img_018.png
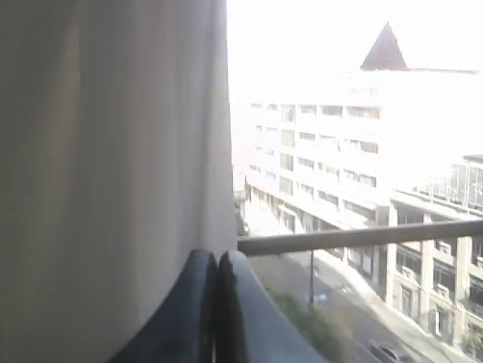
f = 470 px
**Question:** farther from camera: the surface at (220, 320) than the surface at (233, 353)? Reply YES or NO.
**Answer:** YES

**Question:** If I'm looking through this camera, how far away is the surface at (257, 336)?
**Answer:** 8.0cm

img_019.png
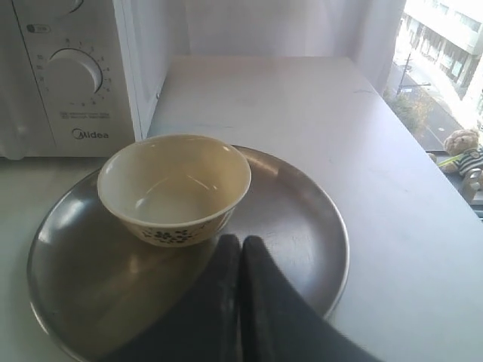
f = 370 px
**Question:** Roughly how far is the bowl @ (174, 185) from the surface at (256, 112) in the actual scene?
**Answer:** 21.5cm

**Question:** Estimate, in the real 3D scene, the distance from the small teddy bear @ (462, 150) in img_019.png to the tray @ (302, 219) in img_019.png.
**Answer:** 156.3cm

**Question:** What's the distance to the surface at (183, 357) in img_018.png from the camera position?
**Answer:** 7.2cm

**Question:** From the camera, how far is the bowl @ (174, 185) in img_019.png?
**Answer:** 38.5cm

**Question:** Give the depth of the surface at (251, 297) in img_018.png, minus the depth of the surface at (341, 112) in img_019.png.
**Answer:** -46.1cm

